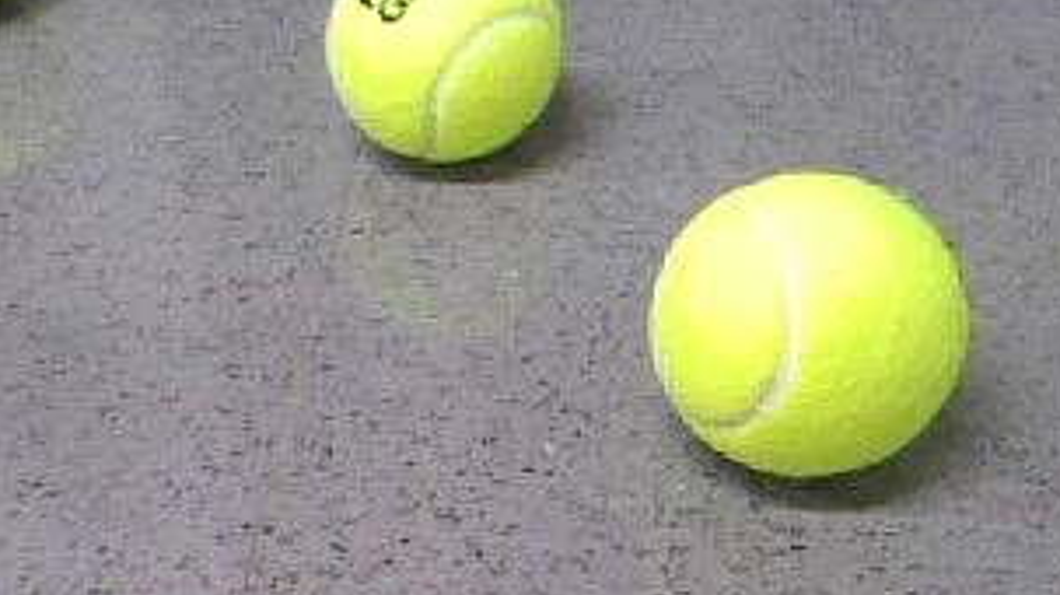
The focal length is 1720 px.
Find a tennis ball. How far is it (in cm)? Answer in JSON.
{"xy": [813, 313], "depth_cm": 34.9}
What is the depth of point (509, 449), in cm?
40.0
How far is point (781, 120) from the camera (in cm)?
51.6
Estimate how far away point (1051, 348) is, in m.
0.420
